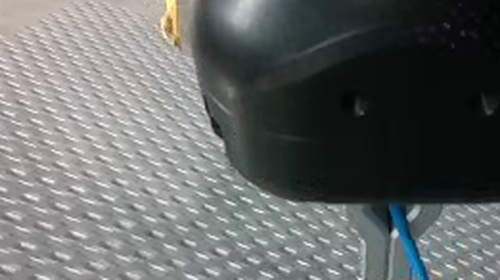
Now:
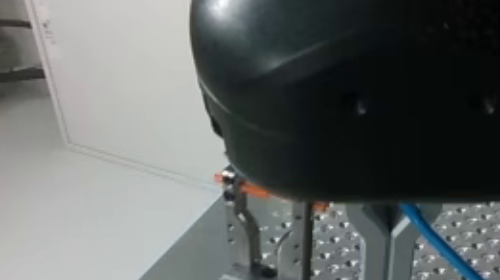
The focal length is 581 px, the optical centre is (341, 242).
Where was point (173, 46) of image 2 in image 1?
out of view
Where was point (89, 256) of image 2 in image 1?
out of view
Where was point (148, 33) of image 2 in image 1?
out of view
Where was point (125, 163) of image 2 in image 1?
out of view
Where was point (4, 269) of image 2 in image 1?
out of view
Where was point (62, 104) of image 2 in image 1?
out of view
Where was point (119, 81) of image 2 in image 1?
out of view
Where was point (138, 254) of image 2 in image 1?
out of view
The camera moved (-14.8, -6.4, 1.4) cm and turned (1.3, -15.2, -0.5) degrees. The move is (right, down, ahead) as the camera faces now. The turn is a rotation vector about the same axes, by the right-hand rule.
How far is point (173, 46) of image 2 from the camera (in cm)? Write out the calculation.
In image 1: out of view, so can't triangulate
Depth ≈ 136.7 cm
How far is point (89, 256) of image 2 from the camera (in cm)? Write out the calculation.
In image 1: out of view, so can't triangulate
Depth ≈ 140.6 cm
